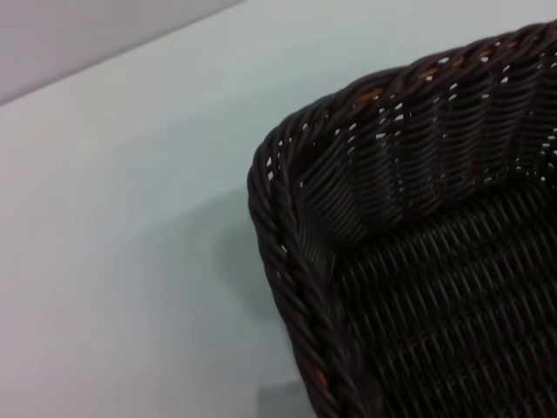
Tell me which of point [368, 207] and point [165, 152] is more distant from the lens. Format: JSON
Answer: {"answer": "point [165, 152]"}
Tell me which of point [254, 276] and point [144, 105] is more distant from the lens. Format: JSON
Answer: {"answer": "point [144, 105]"}
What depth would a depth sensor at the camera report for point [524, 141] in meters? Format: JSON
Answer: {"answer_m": 0.365}
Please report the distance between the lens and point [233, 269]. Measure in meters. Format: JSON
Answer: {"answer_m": 0.380}
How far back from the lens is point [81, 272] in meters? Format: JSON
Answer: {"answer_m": 0.392}
